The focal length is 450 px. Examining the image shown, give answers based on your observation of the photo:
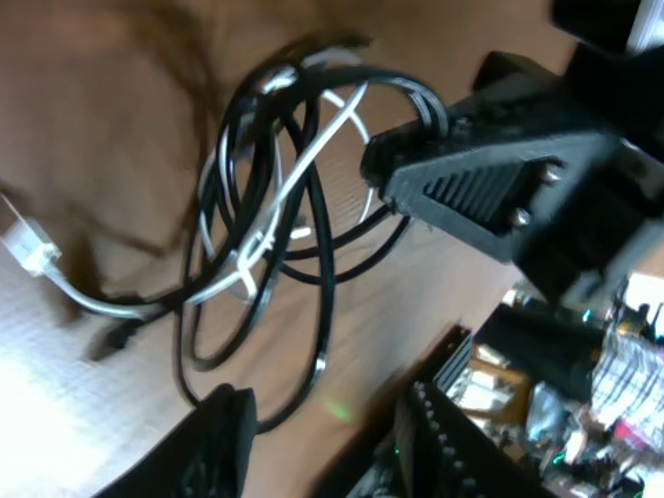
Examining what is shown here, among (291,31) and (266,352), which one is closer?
(291,31)

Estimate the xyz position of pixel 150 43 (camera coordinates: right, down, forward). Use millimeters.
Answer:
(-79, -90, 194)

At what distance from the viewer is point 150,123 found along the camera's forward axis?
0.20 metres

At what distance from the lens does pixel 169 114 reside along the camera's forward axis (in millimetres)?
209

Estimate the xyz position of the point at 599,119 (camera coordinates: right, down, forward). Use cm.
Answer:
(9.3, -4.5, 15.5)

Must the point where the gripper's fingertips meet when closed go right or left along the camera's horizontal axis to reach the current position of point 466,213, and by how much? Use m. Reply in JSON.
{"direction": "right", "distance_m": 0.052}

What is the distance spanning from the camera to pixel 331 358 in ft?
1.24

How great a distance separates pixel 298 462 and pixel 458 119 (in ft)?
1.07

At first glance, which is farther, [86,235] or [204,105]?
[204,105]

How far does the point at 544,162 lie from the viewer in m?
0.16

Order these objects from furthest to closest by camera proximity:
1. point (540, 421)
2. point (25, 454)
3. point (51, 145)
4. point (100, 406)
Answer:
point (540, 421) > point (100, 406) > point (25, 454) > point (51, 145)

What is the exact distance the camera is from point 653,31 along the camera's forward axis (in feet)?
0.46

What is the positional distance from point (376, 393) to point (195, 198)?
0.31 meters

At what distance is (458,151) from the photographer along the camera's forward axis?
0.15 m

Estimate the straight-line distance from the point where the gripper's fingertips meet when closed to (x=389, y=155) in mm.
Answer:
85

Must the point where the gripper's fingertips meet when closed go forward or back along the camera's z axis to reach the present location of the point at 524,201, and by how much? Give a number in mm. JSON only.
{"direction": "forward", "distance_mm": 74}

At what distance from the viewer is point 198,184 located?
23.2 centimetres

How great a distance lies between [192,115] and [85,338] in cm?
11.7

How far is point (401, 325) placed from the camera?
466mm

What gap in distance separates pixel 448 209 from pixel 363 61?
187mm

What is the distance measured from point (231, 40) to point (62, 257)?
0.429ft

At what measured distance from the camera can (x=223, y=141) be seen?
219 millimetres

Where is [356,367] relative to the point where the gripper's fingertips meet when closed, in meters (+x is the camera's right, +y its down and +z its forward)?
(0.024, 0.075, 0.318)

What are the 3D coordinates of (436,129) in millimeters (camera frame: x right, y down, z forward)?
(35, -40, 149)

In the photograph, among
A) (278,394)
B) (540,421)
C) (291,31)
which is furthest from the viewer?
(540,421)

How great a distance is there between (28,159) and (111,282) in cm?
6.5

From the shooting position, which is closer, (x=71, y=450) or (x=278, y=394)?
(x=71, y=450)
